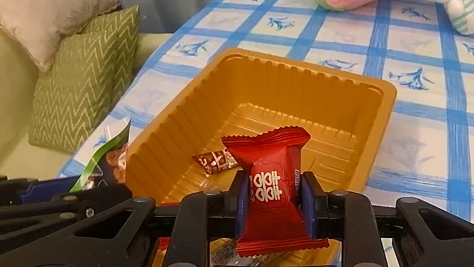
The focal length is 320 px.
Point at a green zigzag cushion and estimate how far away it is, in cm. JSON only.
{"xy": [71, 101], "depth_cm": 77.8}
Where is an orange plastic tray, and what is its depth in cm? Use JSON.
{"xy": [245, 91], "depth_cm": 40.2}
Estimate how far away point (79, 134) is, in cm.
77.3
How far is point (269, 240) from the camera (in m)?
0.133
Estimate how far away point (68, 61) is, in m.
0.801
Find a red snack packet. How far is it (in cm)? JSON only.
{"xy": [271, 157], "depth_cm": 13.6}
